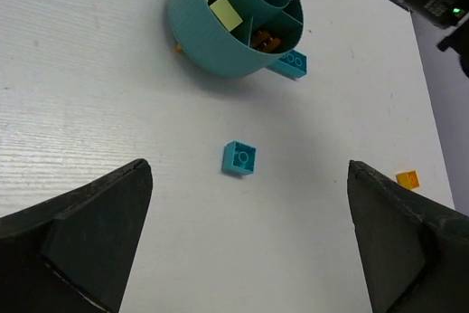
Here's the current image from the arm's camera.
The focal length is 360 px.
When handing tools across in bottom-to-top image order, which of the lime green lego at 222,7 or the small teal lego at 238,154 passes over first?
The small teal lego.

If a waterline drawn on the image rose steadily from its bottom edge, which of the small teal lego at 238,154 or the lime green lego at 222,7 would it reach first?
The small teal lego.

